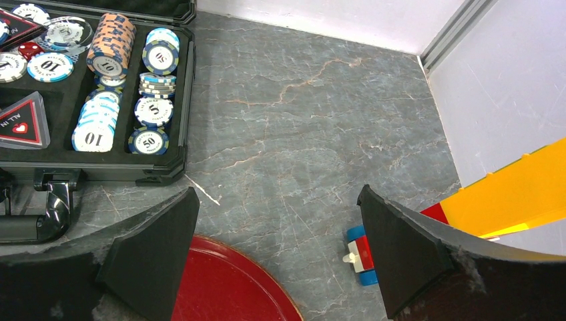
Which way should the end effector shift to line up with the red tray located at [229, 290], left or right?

Left.

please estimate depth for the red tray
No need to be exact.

284 millimetres.

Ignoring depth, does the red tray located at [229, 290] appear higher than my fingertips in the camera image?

No.

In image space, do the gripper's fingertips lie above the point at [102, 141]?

No.

